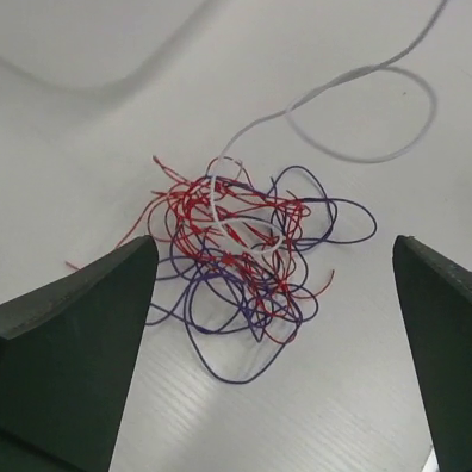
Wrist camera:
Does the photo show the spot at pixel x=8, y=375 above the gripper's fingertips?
No.
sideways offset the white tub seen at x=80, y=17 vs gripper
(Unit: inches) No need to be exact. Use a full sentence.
The sideways correction needed to align the end effector with the white tub is 5 in to the left.
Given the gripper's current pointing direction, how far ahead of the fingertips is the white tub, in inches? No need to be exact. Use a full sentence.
The forward offset of the white tub from the gripper's fingertips along the tool axis is 8 in.
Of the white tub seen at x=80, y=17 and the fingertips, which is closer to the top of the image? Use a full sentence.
The white tub seen at x=80, y=17 is nearer the top of the image than the fingertips.
